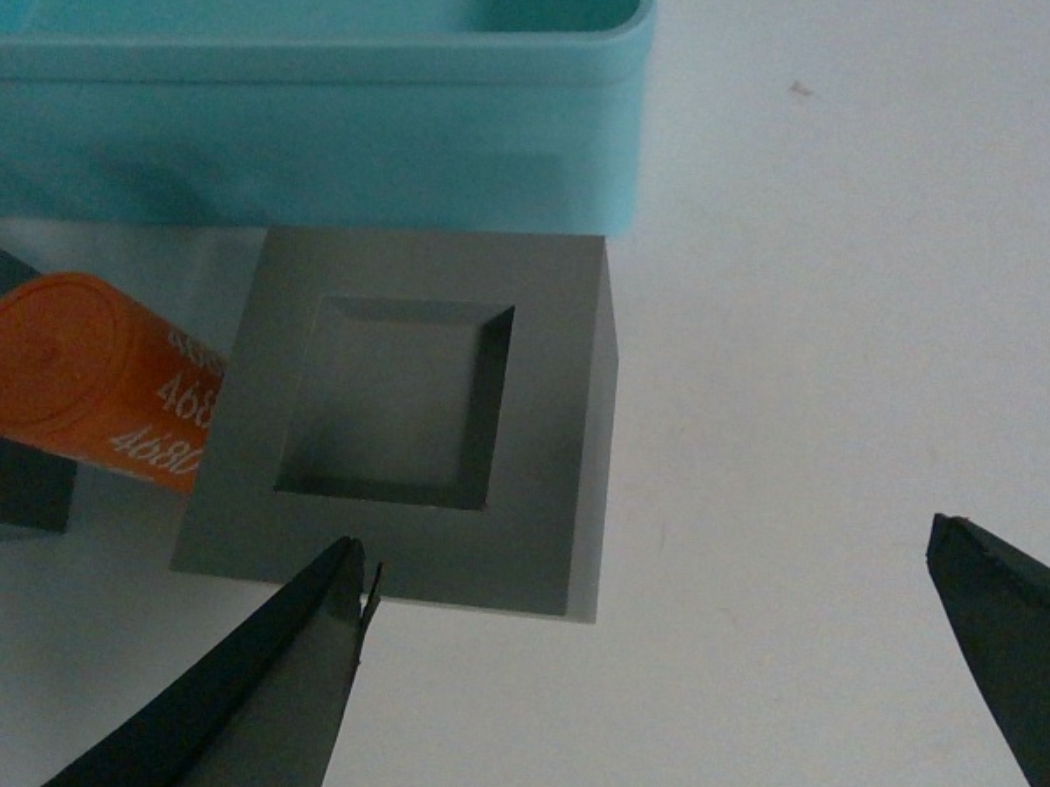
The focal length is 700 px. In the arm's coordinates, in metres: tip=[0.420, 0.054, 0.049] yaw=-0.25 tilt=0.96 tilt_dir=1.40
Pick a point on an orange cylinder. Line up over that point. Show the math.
Orange cylinder: pixel (107, 386)
Where the gripper would land: (629, 632)
Gap right in the picture ≈ -0.127 m
Gap up in the picture ≈ 0.050 m
Picture right, in the arm's axes = (cos(yaw), sin(yaw)) = (cos(-0.25), sin(-0.25)) = (0.969, -0.247)
Picture up, in the arm's axes = (-sin(yaw), cos(yaw)) = (0.247, 0.969)
Move = gap right × picture right + gap up × picture up = -0.127 × (0.969, -0.247) + 0.050 × (0.247, 0.969) = (-0.111, 0.080) m
Target = tip + move = (0.420, 0.054) + (-0.111, 0.080) = (0.309, 0.134) m
Distance to move = √((-0.111)² + 0.080²) = 0.137 m
Already lined up (within 0.02 m)? 0.137 ≥ 0.02, so no
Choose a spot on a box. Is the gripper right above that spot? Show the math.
Box: pixel (453, 93)
Where the gripper would land: (629, 632)
Gap right in the picture ≈ -0.042 m
Gap up in the picture ≈ 0.127 m
Picture right, in the arm's axes = (cos(yaw), sin(yaw)) = (cos(-0.25), sin(-0.25)) = (0.969, -0.247)
Picture up, in the arm's axes = (-sin(yaw), cos(yaw)) = (0.247, 0.969)
Move = gap right × picture right + gap up × picture up = -0.042 × (0.969, -0.247) + 0.127 × (0.247, 0.969) = (-0.009, 0.133) m
Target = tip + move = (0.420, 0.054) + (-0.009, 0.133) = (0.411, 0.187) m
Distance to move = √((-0.009)² + 0.133²) = 0.133 m
Lined up (within 0.02 m)? 0.133 ≥ 0.02, so no
